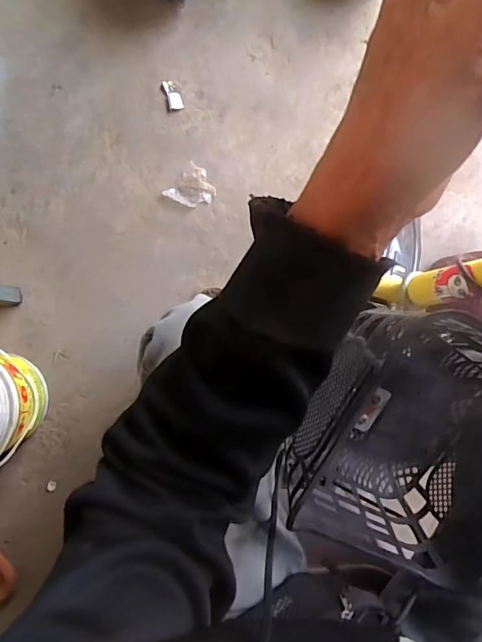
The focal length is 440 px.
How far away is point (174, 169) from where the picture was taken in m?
0.837

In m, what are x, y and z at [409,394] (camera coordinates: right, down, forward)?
(0.168, 0.073, 0.443)

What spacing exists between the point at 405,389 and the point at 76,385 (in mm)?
624

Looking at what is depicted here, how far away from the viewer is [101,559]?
215mm

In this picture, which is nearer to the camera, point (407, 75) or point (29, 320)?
point (407, 75)

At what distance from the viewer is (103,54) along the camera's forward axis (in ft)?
2.681

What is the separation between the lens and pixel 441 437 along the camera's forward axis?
17.64 inches

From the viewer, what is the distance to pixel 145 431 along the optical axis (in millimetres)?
256

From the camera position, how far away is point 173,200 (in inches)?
32.72

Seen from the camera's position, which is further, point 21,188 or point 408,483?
point 21,188

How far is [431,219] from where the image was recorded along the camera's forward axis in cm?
85.1

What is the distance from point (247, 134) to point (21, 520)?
2.704ft

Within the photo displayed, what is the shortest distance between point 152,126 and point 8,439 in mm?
594

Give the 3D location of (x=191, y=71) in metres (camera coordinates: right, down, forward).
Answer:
(-0.092, -0.466, 0.839)

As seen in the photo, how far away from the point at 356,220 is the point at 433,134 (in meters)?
0.043

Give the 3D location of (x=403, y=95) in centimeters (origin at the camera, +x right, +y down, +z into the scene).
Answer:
(5.6, -7.7, 15.4)

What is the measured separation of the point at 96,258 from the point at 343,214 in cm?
71.0

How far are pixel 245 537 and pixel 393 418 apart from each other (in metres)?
0.192

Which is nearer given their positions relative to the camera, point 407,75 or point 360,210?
point 407,75

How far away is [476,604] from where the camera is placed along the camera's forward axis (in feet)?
1.206

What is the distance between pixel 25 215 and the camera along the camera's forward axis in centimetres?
82.0

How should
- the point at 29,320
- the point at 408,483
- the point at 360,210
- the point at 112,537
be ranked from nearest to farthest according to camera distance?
the point at 360,210, the point at 112,537, the point at 408,483, the point at 29,320

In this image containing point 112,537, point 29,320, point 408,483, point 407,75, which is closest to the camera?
point 407,75
